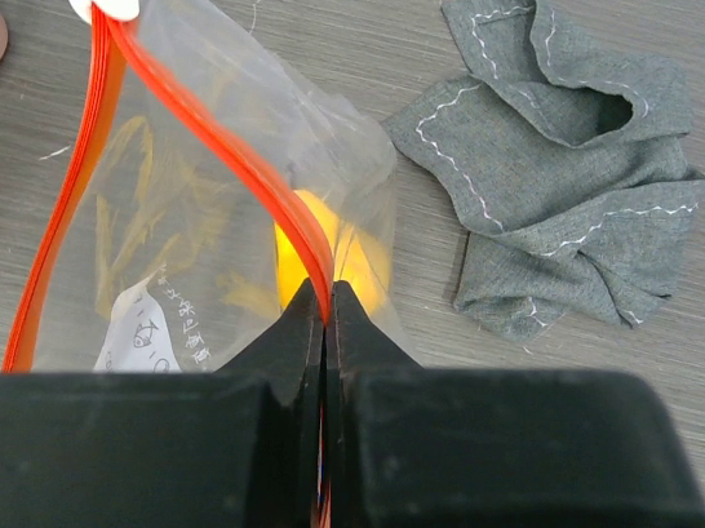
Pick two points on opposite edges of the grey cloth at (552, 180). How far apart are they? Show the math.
True size ≈ 23.5 cm
Edge pixels: (407, 108), (682, 245)
Size in the image = √((682 − 407)² + (245 − 108)²) = 307 px
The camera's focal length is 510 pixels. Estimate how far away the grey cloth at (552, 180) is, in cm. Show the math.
Distance = focal length × true size ÷ size in the image = 510 × 23.5 ÷ 307 = 39.0 cm
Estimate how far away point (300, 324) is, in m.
0.106
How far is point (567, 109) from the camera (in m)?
0.391
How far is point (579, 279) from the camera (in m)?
0.362
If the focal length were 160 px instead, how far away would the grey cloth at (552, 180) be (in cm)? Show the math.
Distance = focal length × true size ÷ size in the image = 160 × 23.5 ÷ 307 = 12.2 cm
